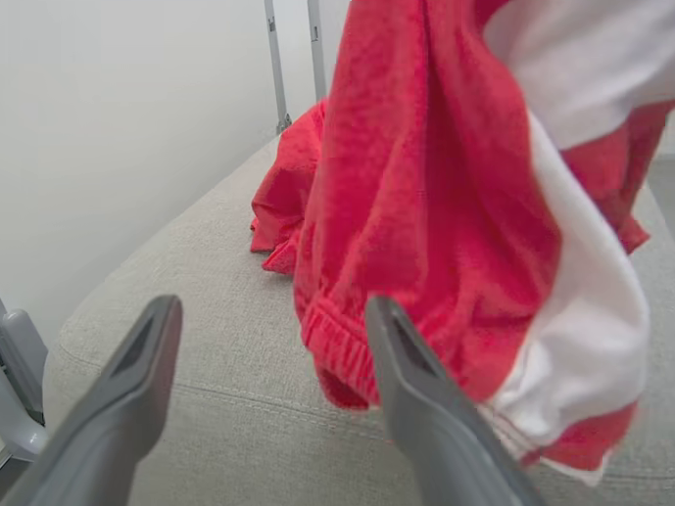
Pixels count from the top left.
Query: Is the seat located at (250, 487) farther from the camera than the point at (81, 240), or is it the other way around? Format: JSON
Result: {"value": "point at (81, 240)"}
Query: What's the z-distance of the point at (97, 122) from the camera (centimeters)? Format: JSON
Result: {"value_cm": 76.6}
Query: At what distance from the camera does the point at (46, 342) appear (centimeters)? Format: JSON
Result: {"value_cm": 68.5}
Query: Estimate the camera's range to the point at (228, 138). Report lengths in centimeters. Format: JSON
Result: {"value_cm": 120.5}
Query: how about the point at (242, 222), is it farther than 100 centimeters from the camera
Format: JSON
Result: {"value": false}
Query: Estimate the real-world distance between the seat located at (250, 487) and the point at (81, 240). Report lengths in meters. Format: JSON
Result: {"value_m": 0.580}
